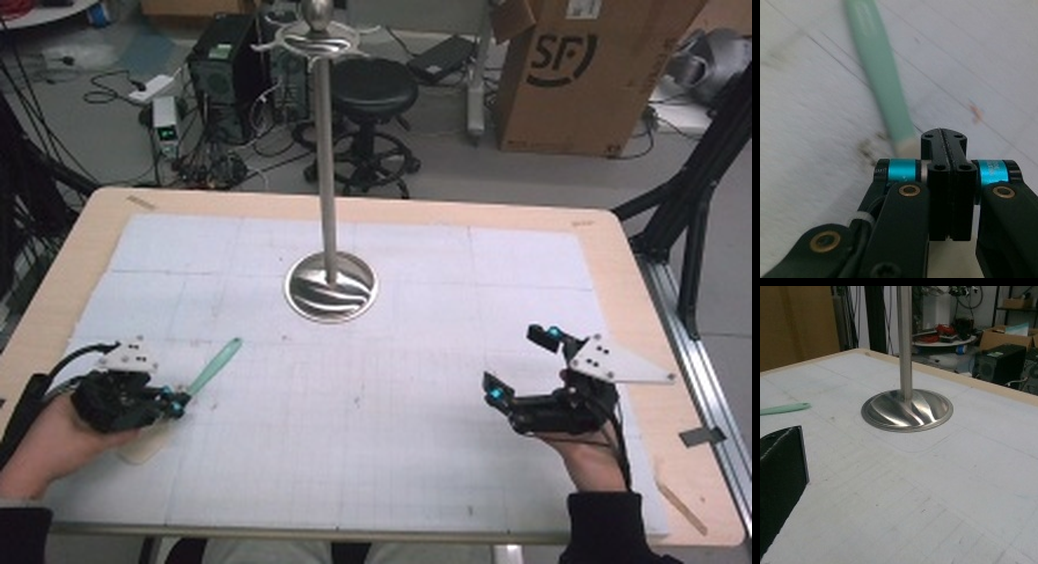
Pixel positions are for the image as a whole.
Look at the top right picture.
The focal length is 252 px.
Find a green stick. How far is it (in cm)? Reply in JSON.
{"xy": [882, 74], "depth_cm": 13.2}
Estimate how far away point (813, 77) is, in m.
0.129
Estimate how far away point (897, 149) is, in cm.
11.9
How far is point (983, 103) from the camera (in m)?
0.131
